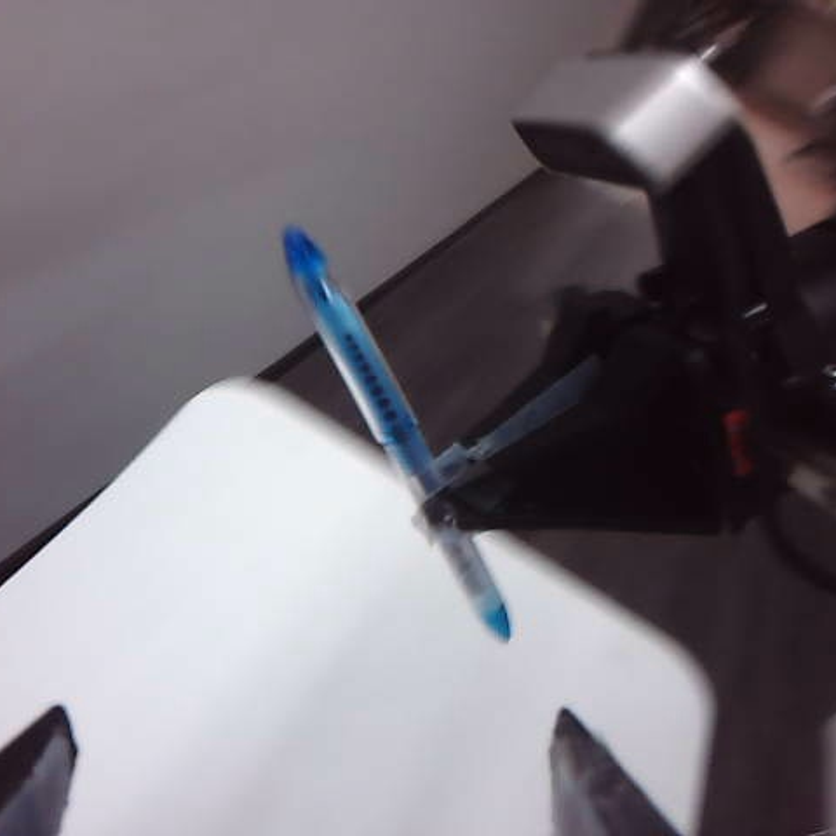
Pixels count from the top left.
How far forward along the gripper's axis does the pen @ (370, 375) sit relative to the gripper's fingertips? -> Approximately 120 millimeters.
